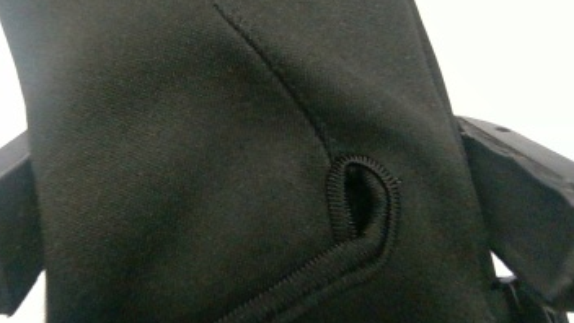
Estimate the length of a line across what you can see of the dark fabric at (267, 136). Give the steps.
Actual size ≈ 8.7 cm
Opposite edges: (30, 136), (455, 136)
Size in pixels = 455 - 30 = 425 px
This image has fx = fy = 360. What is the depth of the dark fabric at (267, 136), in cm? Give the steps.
Distance from the camera = focal length * actual size / size in pixels = 360 * 8.7 / 425 = 7.4 cm
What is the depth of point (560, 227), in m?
0.061
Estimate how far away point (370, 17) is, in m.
0.079
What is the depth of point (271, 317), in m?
0.062
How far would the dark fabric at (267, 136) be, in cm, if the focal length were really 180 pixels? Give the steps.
Distance from the camera = focal length * actual size / size in pixels = 180 * 8.7 / 425 = 3.7 cm
